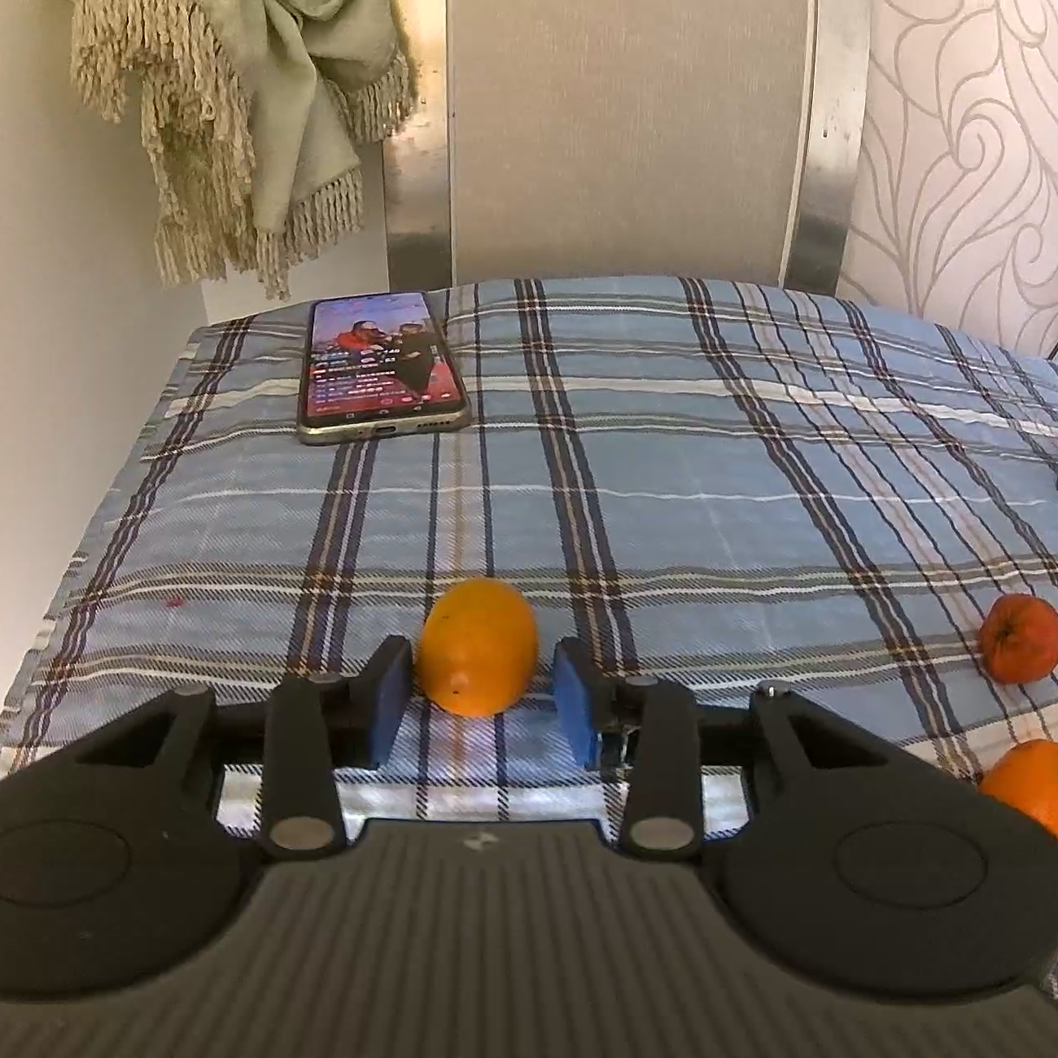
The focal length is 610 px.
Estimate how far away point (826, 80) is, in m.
0.334
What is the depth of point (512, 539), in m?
0.211
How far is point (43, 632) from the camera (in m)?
0.190
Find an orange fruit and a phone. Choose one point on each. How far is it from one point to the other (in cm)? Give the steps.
Orange fruit: at (478, 648), depth ≈ 13.8 cm
Phone: at (378, 365), depth ≈ 30.0 cm
Difference in the image plane ≈ 11.7 cm
Depth difference = 30.0 − 13.8 = 16.2 cm
Straight-line distance = √(difference in the image plane² + depth difference²) = √(11.7² + 16.2²) = 20.0 cm
